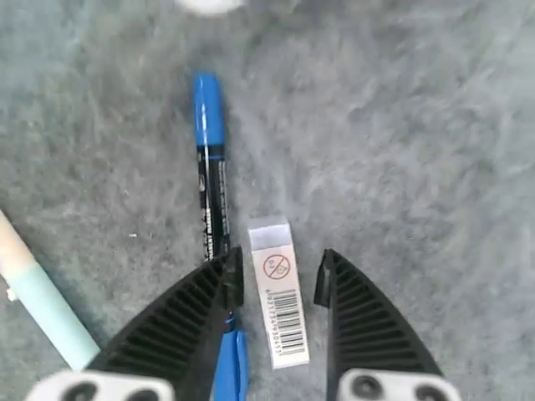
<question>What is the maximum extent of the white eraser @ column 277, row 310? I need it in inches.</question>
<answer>2.5 in</answer>
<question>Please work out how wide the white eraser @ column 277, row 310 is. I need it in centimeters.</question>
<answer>1.7 cm</answer>
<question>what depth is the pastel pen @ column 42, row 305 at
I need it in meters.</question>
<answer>0.149 m</answer>
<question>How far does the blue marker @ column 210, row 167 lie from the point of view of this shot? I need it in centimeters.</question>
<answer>14.1 cm</answer>
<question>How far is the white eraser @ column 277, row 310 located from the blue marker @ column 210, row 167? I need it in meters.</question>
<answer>0.064 m</answer>
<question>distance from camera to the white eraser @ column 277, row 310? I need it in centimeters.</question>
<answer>15.5 cm</answer>
